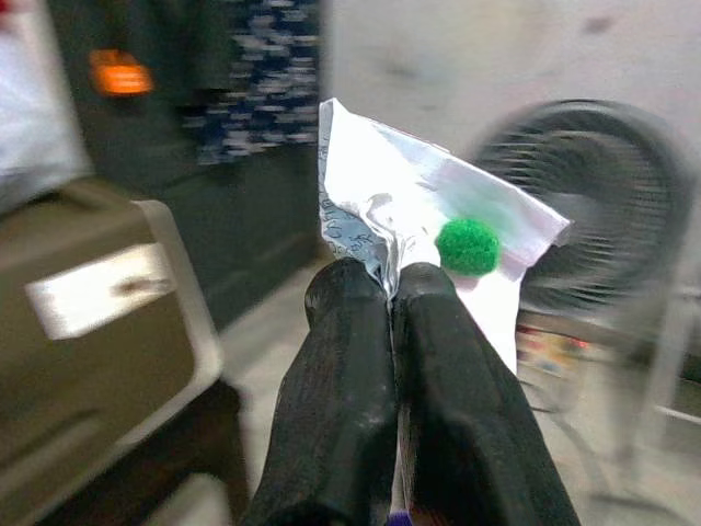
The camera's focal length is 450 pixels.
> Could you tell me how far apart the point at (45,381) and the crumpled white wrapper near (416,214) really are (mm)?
372 millimetres
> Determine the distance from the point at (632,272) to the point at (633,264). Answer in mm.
9 millimetres
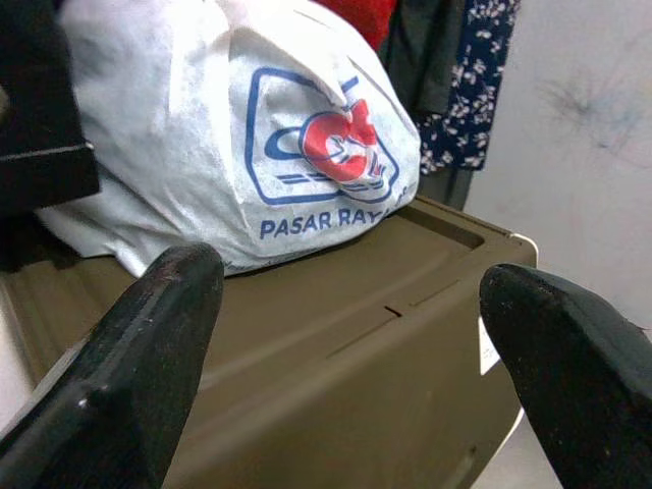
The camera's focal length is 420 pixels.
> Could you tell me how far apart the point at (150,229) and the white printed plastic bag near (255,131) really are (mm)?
100 millimetres
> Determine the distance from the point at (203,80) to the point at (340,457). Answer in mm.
257 millimetres
